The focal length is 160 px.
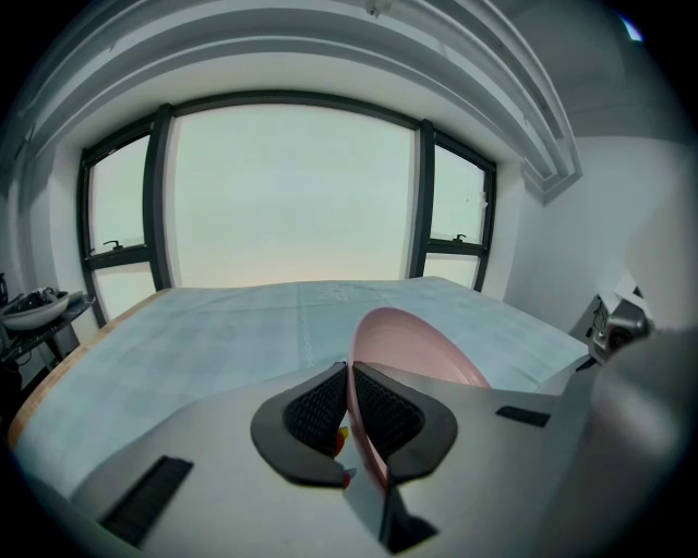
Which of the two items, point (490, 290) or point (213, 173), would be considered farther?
point (490, 290)

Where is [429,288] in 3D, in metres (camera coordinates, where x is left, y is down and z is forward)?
(-0.347, 0.037, 0.673)

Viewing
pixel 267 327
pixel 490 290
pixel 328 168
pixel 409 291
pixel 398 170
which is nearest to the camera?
pixel 267 327

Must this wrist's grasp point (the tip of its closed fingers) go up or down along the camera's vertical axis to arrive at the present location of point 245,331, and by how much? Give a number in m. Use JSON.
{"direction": "down", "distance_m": 0.065}

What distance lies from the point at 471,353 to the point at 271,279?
0.99 metres

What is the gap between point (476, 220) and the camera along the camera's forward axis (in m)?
1.26

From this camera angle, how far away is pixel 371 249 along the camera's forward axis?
3.476 feet

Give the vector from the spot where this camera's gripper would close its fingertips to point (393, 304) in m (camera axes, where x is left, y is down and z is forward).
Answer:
(-0.131, 0.025, 0.395)

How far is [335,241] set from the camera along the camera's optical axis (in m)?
0.98

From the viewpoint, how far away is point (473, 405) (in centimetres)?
15.3

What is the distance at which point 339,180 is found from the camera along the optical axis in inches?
34.51

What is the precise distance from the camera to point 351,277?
1.08 m

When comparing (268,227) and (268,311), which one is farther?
(268,227)

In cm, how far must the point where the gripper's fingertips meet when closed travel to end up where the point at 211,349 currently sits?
33.1

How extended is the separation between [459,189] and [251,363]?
165.1cm

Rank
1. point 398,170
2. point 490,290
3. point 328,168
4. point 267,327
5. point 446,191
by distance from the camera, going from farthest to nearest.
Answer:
point 490,290 → point 446,191 → point 398,170 → point 328,168 → point 267,327

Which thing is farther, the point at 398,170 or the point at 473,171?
the point at 473,171

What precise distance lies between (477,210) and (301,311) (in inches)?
66.75

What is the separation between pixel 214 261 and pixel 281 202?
1.729ft

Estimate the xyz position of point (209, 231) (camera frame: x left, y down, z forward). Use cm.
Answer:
(79.1, -27.5, 75.2)

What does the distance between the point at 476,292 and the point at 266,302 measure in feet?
2.75

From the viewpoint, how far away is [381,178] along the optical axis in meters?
0.94

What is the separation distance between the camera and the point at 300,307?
0.46 m

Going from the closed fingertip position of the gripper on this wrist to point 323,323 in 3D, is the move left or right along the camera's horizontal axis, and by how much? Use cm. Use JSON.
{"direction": "left", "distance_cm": 7.1}

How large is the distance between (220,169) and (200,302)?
2.490 feet

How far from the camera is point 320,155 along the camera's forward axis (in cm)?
80.3

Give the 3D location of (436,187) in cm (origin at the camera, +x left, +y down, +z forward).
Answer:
(-65.0, -68.4, 104.6)
